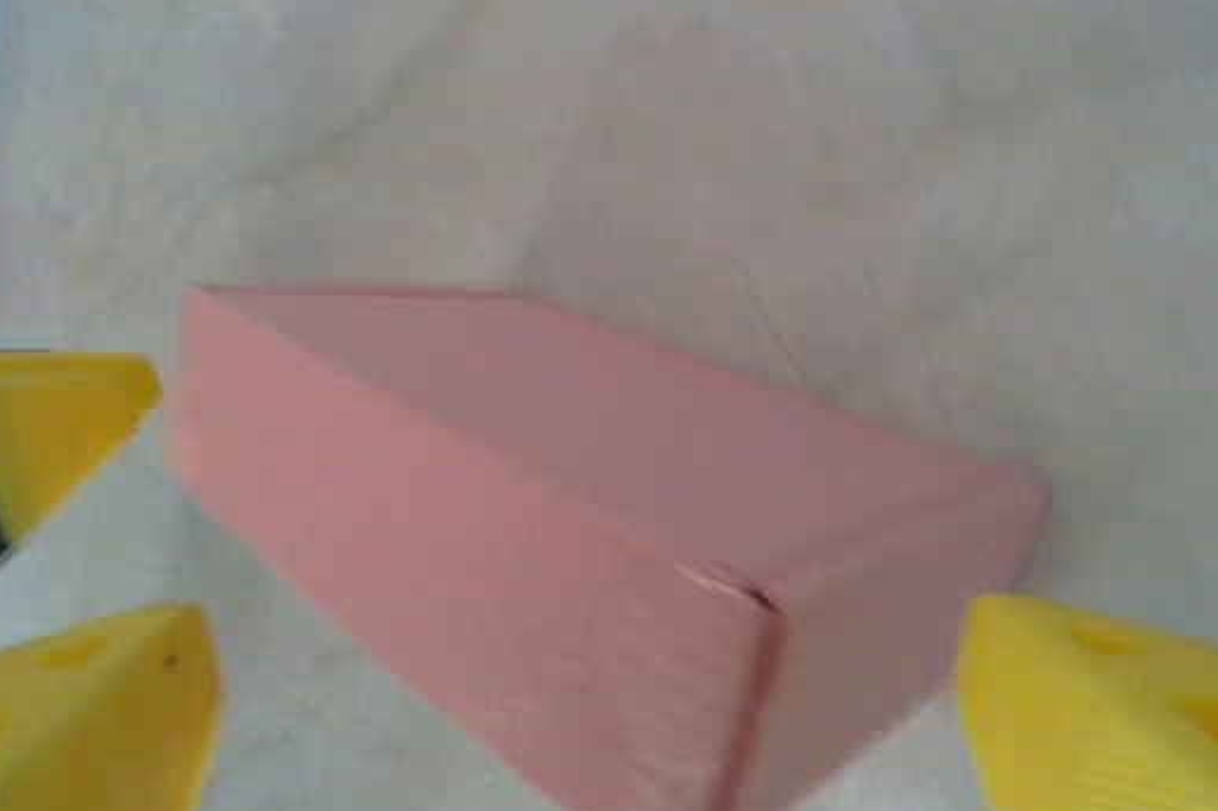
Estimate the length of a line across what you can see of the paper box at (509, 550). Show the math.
True size ~ 15.5 cm
Edges: (171, 430), (922, 697)
Apparent size = sqrt((922 - 171)**2 + (697 - 430)**2) = 797 px
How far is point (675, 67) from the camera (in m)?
0.244
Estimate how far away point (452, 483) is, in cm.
13.7
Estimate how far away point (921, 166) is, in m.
0.200
